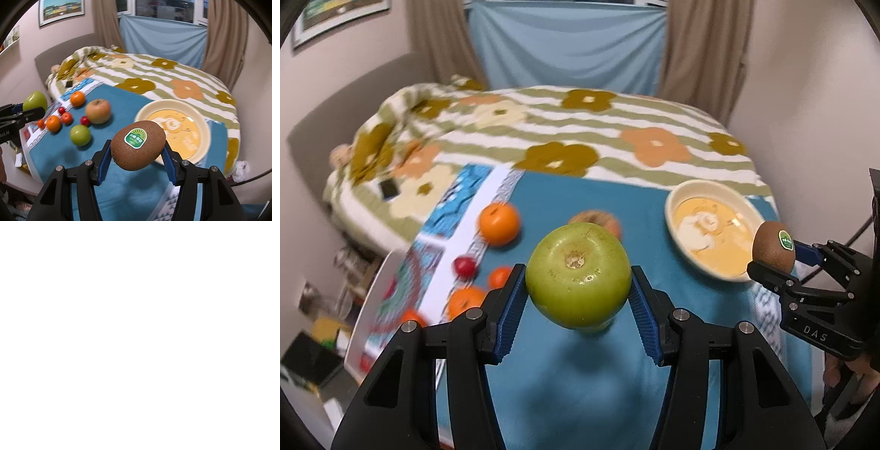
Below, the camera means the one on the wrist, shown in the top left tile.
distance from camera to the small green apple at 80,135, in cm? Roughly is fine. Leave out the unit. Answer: 22
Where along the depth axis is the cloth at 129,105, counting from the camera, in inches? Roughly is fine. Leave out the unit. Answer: 14
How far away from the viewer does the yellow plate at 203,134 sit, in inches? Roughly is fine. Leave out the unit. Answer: 9
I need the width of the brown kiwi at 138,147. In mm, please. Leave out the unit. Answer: 61
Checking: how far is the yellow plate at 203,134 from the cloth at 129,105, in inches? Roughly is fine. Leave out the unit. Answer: 10
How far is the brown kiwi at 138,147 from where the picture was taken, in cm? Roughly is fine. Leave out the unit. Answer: 9
